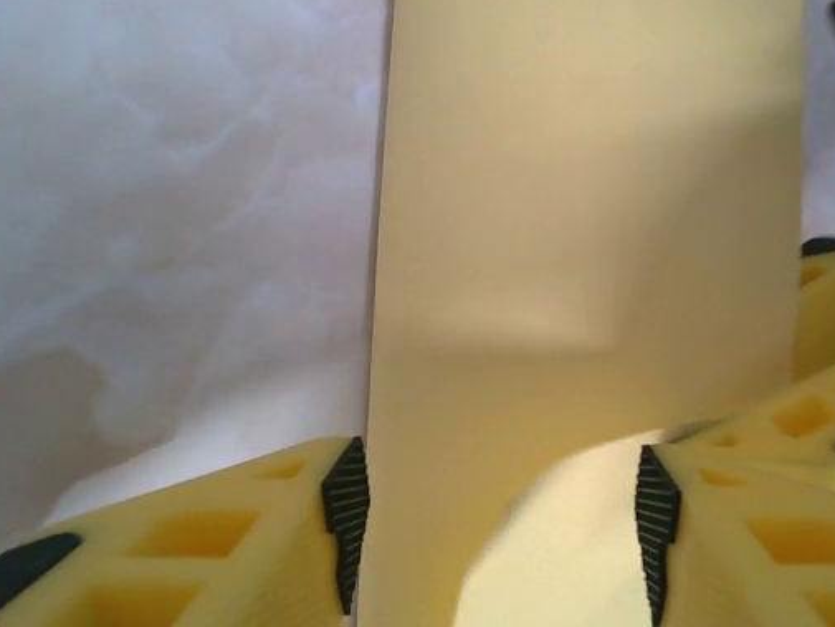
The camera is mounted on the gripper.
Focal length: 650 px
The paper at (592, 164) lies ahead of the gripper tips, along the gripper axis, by 67 mm.
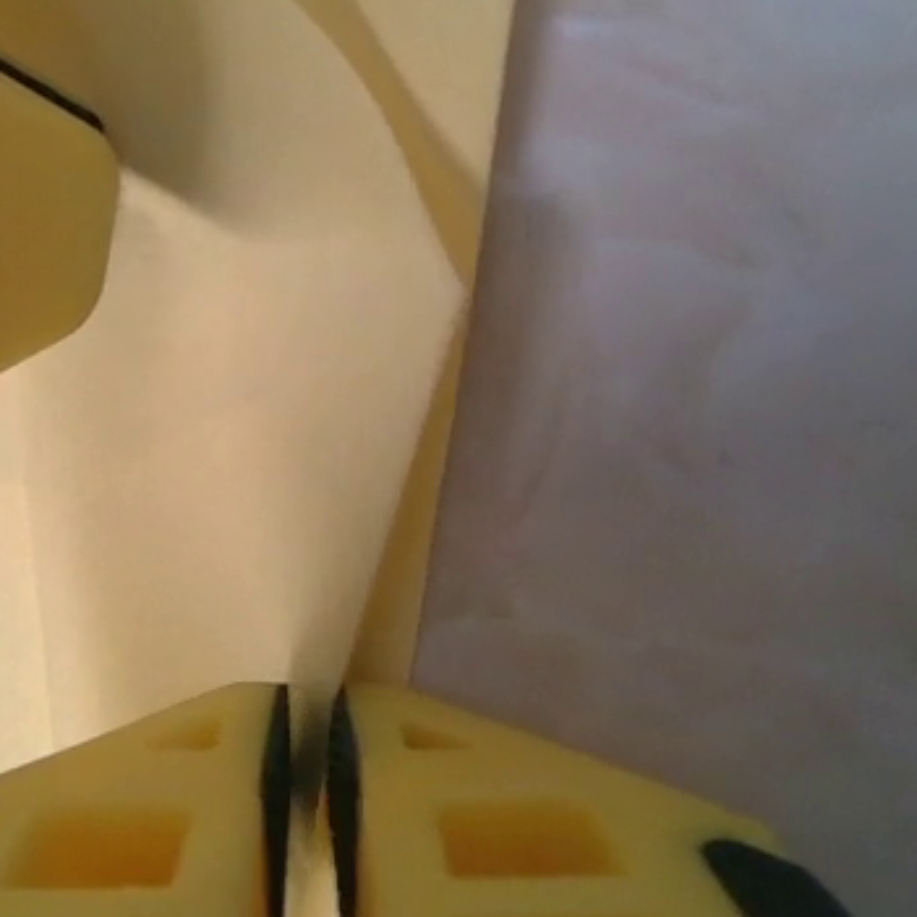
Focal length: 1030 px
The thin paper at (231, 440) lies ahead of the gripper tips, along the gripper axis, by 15 mm.
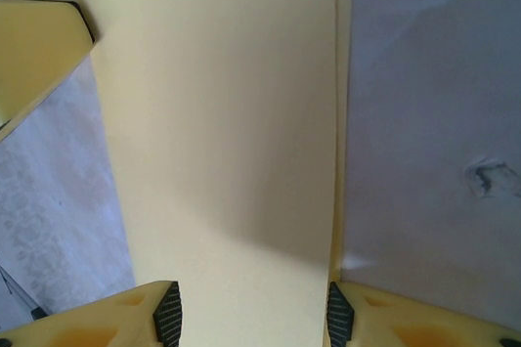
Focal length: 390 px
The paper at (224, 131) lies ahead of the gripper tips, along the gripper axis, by 22 mm.
